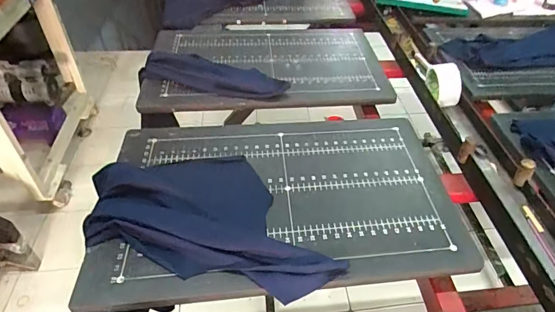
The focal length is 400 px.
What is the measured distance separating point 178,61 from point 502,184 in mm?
840

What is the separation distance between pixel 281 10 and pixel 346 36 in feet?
0.976

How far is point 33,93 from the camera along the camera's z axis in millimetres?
2302

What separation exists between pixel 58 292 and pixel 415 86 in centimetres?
162.5

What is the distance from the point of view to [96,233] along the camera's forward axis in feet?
2.138

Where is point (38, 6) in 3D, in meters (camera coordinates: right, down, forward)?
(-1.278, -0.802, 2.363)

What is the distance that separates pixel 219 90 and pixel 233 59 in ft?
0.625

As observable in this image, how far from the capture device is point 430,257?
585mm

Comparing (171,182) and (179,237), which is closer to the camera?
(179,237)

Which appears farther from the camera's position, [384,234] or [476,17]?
[476,17]

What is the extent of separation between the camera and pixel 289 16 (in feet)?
4.473

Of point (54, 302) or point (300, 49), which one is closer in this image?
point (300, 49)

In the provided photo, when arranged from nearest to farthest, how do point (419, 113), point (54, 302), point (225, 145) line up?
point (225, 145) < point (54, 302) < point (419, 113)

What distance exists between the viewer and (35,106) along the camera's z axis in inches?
92.27

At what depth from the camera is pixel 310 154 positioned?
2.649 feet

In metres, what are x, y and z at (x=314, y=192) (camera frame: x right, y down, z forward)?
(0.070, 0.066, 0.722)

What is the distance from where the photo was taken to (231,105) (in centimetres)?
95.6

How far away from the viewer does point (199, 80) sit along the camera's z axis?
1.014 metres

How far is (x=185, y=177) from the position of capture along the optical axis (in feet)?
2.467

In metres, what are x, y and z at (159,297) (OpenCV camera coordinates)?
(-0.162, 0.198, 0.566)

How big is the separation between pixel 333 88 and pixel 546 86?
582 millimetres

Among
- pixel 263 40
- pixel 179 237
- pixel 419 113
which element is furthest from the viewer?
pixel 419 113

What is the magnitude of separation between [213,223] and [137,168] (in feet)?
0.709
